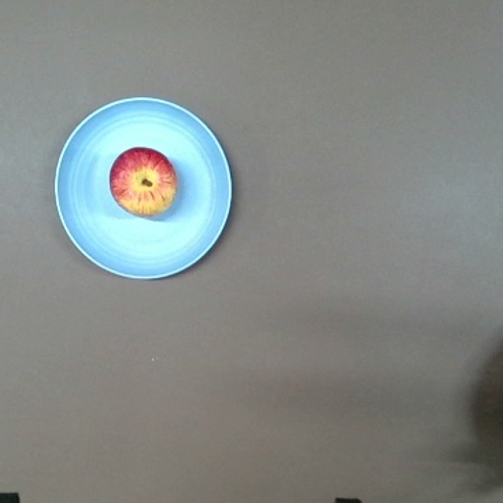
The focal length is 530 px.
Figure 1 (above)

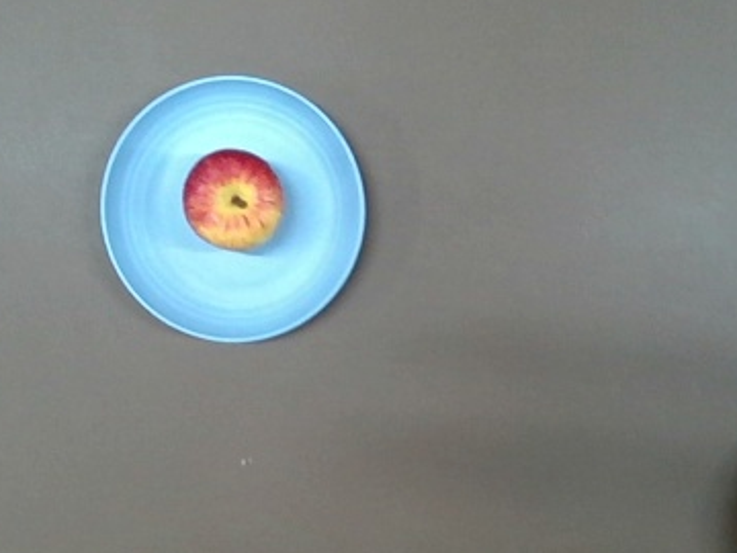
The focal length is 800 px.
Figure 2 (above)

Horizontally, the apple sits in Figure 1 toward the left.
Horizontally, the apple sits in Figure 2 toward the left.
